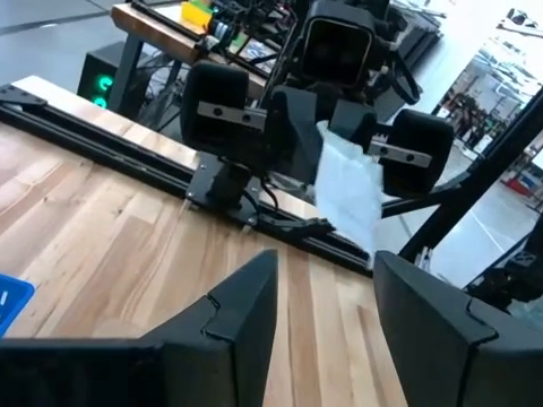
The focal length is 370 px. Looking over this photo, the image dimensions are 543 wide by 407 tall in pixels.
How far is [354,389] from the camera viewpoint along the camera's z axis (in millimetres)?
463

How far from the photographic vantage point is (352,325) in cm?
56.5

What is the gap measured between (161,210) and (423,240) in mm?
476

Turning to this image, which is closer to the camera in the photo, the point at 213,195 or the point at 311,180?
the point at 311,180

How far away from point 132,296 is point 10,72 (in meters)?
2.52

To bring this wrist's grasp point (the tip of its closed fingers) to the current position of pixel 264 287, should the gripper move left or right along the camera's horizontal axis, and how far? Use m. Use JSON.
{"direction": "left", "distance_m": 0.018}

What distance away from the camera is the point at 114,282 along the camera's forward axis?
430mm

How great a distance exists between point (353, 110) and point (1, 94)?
1.927 feet

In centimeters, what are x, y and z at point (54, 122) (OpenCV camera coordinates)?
(-35.0, -13.1, 61.2)

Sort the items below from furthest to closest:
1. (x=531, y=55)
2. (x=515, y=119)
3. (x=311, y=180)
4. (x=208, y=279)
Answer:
(x=531, y=55) > (x=515, y=119) > (x=208, y=279) > (x=311, y=180)

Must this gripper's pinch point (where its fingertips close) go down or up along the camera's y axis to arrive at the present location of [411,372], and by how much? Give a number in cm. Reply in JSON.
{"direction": "down", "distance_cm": 1.7}

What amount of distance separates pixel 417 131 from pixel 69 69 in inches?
119.92

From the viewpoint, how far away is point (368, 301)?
636mm

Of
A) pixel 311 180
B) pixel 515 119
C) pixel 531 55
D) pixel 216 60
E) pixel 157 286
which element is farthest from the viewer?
pixel 531 55

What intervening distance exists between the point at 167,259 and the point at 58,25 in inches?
142.97

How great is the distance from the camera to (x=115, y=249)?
47.0 cm

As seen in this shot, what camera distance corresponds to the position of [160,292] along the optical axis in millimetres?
448

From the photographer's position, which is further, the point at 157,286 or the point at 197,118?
the point at 157,286

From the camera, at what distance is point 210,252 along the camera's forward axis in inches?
21.54

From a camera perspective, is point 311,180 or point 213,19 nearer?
point 311,180

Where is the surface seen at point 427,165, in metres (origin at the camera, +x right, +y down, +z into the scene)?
(0.114, -0.028, 0.262)

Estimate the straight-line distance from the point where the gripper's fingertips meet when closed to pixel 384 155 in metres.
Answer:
0.18

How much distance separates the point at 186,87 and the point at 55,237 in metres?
0.29

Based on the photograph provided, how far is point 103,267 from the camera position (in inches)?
17.30

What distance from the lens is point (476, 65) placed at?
13.000 ft

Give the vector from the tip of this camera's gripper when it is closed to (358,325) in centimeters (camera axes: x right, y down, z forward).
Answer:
(12.1, 17.3, 46.2)

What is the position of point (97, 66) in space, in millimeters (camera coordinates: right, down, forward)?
(-907, -721, 1970)
